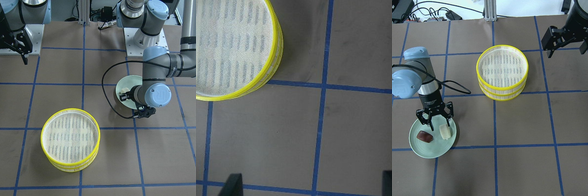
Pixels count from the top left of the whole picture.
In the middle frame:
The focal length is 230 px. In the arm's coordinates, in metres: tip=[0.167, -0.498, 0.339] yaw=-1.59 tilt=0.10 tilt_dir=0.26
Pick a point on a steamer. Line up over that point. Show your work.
Steamer: pixel (213, 41)
Spot straight below the gripper: (303, 119)
Gap right in the picture ≈ -0.160 m
Gap up in the picture ≈ 0.153 m
Picture right, in the arm's axes = (cos(yaw), sin(yaw)) = (cos(-1.59), sin(-1.59)) = (-0.019, -1.000)
Picture up, in the arm's axes = (-sin(yaw), cos(yaw)) = (1.000, -0.019)
Move = gap right × picture right + gap up × picture up = -0.160 × (-0.019, -1.000) + 0.153 × (1.000, -0.019) = (0.156, 0.157) m
New position = tip + move = (0.167, -0.498) + (0.156, 0.157) = (0.323, -0.341) m
Length of the move = √(0.156² + 0.157²) = 0.221 m
Lined up before the move (within 0.02 m)? 0.221 ≥ 0.02, so no
